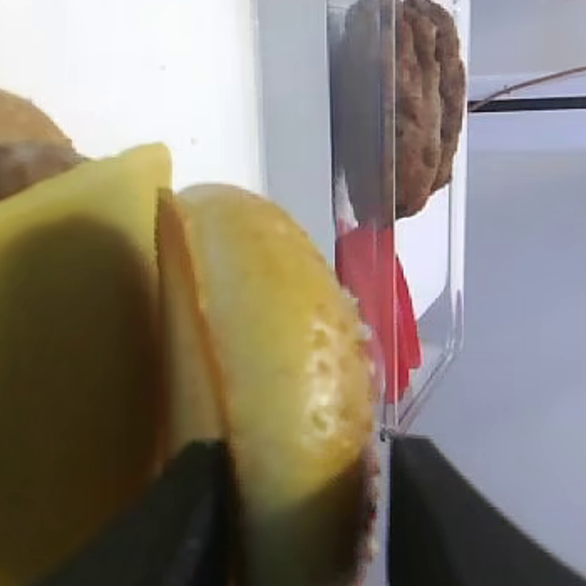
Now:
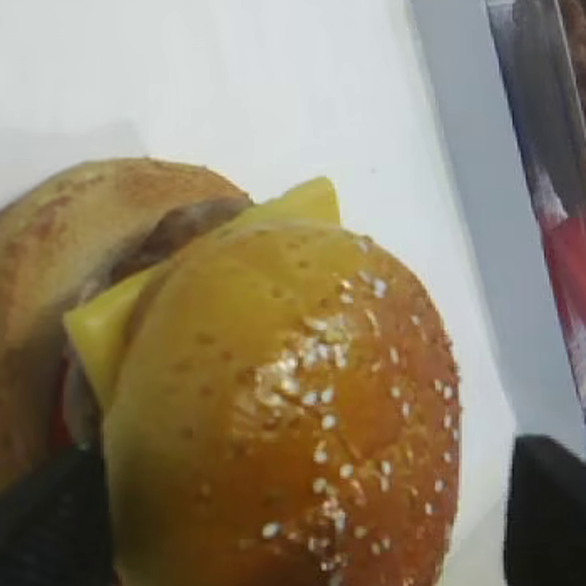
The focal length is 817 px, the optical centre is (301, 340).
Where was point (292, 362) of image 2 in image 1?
moved
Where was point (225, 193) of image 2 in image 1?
[49, 135]
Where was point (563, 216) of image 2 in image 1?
[352, 225]
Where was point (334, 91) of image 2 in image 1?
[169, 49]
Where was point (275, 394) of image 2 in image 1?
moved
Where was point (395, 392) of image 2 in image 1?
moved
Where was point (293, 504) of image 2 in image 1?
moved
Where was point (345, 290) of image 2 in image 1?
moved
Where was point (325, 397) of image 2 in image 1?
moved
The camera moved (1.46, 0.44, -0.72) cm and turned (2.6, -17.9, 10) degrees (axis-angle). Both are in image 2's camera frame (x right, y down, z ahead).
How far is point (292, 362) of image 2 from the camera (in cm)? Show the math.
In image 1: it moved, so can't triangulate
Estimated depth: about 11.8 cm
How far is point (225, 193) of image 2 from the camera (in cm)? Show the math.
In image 1: (49, 135)
Lens distortion: small
Corrected for the turn = (49, 135) rotated by (-2.6, 17.9, -10) degrees = (285, 206)
Parallax in x = 285 - 225 = 60 px
Pixels from centre = 285 - 301 = -16 px
Depth = (focal length * move right - pixels from centre * move ahead) / parallax = (817 * 1.46 - (-16) * (-0.72)) / 60 = (1192.82 - 11.52) / 60 = 1181.3 / 60 = 19.7 cm
